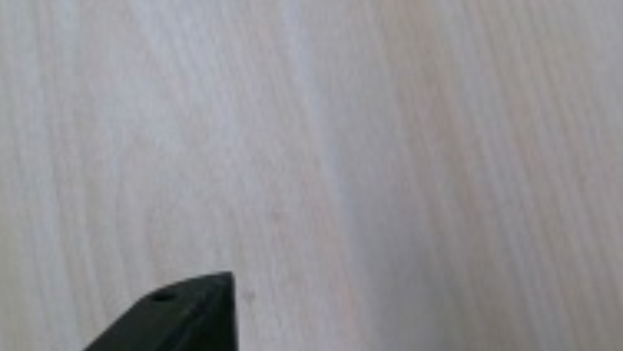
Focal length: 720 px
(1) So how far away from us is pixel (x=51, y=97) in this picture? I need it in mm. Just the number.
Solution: 167
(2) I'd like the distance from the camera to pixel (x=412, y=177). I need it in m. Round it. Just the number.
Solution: 0.15
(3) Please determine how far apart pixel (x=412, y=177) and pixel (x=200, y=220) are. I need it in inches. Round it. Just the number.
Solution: 2
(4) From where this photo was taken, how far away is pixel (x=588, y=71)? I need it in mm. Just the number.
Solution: 140
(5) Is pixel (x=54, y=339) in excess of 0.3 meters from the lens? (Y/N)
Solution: N
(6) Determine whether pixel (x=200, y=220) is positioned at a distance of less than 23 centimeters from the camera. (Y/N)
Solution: Y
